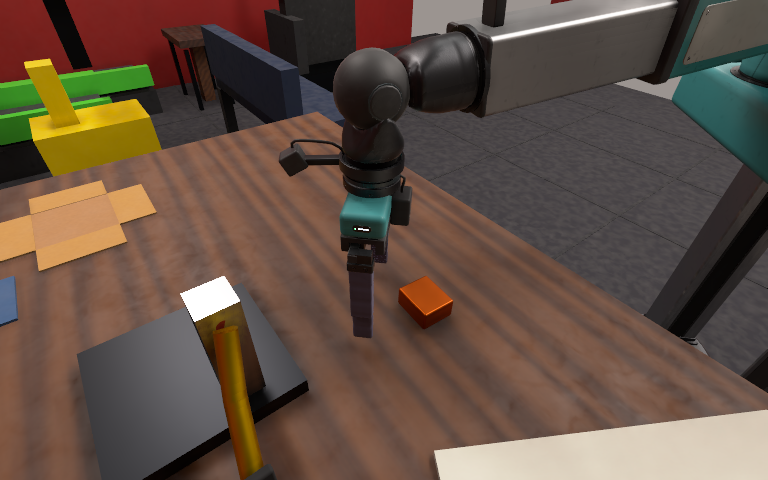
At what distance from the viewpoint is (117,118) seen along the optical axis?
6.769 ft

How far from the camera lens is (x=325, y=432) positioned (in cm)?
42.7

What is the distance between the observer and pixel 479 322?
0.55 meters

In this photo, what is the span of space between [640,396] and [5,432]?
0.70 metres

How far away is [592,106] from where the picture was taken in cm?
354.1

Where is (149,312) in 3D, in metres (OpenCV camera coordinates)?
(-0.321, 0.099, 0.550)

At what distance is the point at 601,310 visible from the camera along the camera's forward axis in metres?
0.57

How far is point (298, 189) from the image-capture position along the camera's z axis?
2.628 feet

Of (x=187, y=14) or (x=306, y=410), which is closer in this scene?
(x=306, y=410)

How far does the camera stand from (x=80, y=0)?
3.07 m

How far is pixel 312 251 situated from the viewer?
655mm

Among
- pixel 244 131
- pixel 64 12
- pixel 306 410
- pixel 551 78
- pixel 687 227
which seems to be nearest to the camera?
pixel 551 78

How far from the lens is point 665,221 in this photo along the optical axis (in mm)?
2204

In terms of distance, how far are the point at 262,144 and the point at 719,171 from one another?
304.4 centimetres

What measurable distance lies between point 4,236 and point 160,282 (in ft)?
1.02

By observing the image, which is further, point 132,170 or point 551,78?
point 132,170

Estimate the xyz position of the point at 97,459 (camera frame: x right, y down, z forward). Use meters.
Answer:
(-0.287, 0.220, 0.402)

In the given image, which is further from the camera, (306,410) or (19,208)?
(19,208)

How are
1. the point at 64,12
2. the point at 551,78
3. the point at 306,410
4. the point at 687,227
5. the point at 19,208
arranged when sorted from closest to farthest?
1. the point at 551,78
2. the point at 306,410
3. the point at 19,208
4. the point at 64,12
5. the point at 687,227

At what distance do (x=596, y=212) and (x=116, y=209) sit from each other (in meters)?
2.28

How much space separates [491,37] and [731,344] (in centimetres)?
184.4

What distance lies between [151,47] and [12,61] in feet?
3.16

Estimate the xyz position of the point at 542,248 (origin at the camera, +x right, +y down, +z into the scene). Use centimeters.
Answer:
(79.1, 4.2, 200.4)
